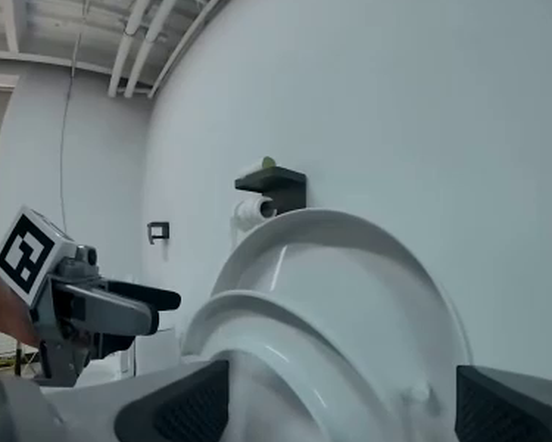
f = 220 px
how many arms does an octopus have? eight
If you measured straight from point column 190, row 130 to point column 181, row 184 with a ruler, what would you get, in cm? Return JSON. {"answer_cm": 28.6}
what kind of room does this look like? it looks like a bathroom with plain pale walls and exposed pipes near the ceiling.
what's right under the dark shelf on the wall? a roll of toilet paper is hanging under the dark shelf.
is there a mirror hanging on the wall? no, there isn't one
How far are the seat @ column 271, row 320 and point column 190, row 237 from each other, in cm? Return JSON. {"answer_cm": 96.6}
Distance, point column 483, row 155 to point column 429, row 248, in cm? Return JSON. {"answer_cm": 17.4}
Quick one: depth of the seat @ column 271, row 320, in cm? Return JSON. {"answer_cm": 17.2}
